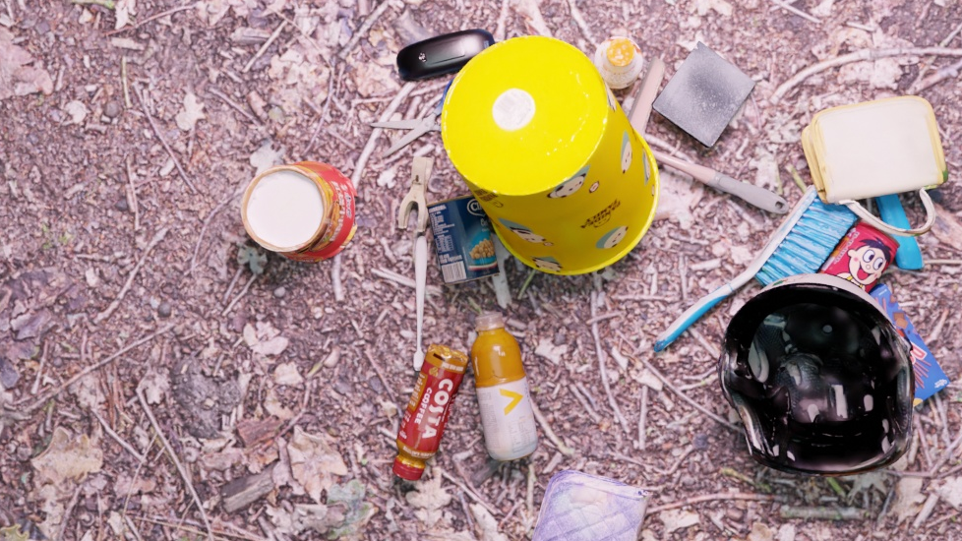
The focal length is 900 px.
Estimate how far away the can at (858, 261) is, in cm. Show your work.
Opposite edges: (818, 272), (898, 244)
Actual span parallel to the image plane ≈ 11.0 cm
Apparent span = sqrt((898 - 818)^2 + (272 - 244)^2) = 85 px
Distance from the camera = focal length * actual span / apparent span = 900 * 11.0 / 85 = 116.5 cm
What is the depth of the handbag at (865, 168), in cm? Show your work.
Opposite edges: (807, 163), (946, 163)
Actual span parallel to the image plane ≈ 17.7 cm
Apparent span = 946 - 807 = 139 px
Distance from the camera = focal length * actual span / apparent span = 900 * 17.7 / 139 = 114.6 cm
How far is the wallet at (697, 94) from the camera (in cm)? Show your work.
Opposite edges: (727, 60), (679, 127)
Actual span parallel to the image plane ≈ 10.9 cm
Apparent span = sqrt((727 - 679)^2 + (127 - 60)^2) = 82 px
Distance from the camera = focal length * actual span / apparent span = 900 * 10.9 / 82 = 119.6 cm
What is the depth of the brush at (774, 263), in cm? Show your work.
Opposite edges: (656, 351), (817, 194)
Actual span parallel to the image plane ≈ 29.5 cm
Apparent span = sqrt((817 - 656)^2 + (351 - 194)^2) = 225 px
Distance from the camera = focal length * actual span / apparent span = 900 * 29.5 / 225 = 118.0 cm
